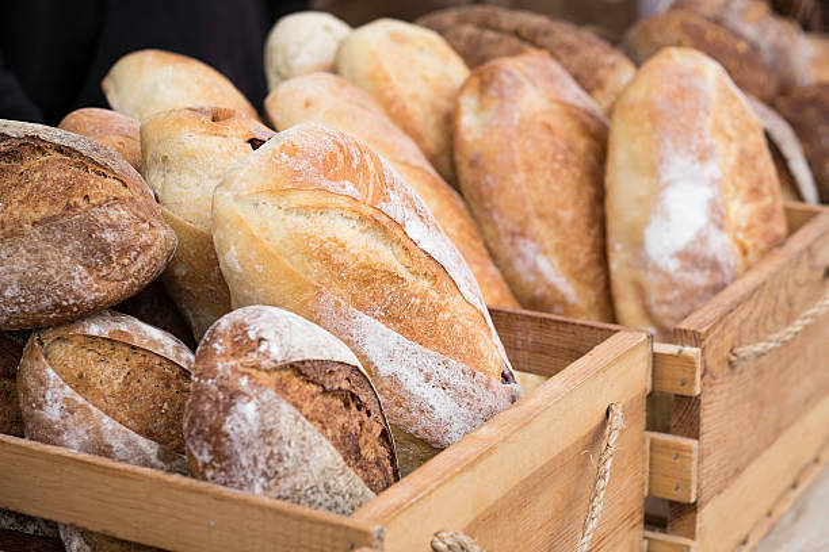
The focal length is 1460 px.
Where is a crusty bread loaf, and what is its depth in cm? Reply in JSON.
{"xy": [365, 280], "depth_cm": 106.5}
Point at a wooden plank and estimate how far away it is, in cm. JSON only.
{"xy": [672, 467], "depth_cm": 126.7}
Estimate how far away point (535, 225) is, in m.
1.45
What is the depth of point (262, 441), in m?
0.92
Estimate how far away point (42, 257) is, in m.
0.98
